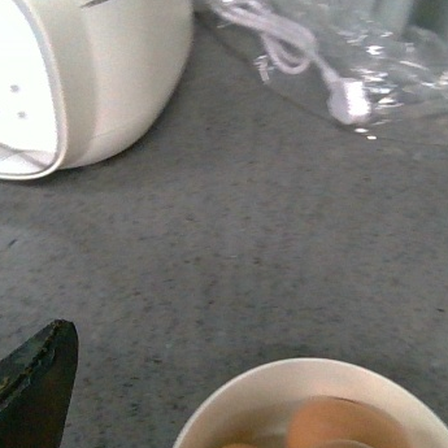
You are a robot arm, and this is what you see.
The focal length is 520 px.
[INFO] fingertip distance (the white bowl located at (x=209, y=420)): 11 cm
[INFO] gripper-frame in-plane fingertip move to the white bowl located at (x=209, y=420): left by 2 cm, down by 10 cm
